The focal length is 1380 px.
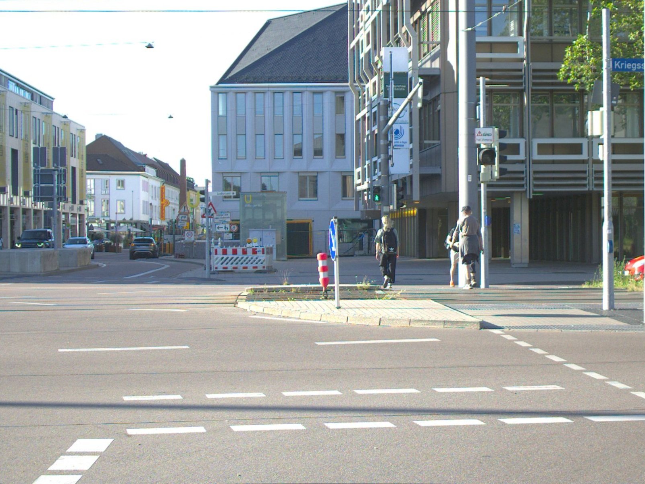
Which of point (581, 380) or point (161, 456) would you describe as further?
point (581, 380)

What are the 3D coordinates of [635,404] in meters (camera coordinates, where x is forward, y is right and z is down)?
(11.48, 2.61, 1.34)

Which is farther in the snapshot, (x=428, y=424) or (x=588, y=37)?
(x=588, y=37)

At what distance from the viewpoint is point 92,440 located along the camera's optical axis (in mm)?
9458

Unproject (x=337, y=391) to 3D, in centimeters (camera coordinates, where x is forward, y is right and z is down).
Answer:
(1216, 13, 130)

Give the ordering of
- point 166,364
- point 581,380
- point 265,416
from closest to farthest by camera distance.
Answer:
point 265,416 → point 581,380 → point 166,364

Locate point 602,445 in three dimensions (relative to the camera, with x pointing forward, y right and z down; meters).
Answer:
(9.57, 1.94, 1.40)

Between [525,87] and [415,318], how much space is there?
38441 mm

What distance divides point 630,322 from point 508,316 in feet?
6.16

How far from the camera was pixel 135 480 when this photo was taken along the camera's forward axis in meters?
8.10

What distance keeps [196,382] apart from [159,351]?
109 inches

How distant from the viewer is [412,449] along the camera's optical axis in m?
9.26

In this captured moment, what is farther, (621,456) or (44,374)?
(44,374)

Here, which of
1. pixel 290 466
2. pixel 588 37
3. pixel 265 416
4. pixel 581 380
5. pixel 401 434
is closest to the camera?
pixel 290 466

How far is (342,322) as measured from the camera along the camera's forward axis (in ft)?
62.6

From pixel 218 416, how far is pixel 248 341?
5.66 meters

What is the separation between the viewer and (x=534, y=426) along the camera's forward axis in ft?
33.8

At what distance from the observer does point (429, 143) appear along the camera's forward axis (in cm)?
5603

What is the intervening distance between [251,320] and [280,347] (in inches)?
135

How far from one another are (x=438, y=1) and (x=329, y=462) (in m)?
52.8

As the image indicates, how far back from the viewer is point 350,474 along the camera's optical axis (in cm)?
830

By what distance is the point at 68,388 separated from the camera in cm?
1225

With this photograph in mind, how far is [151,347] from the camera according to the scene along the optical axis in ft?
51.9
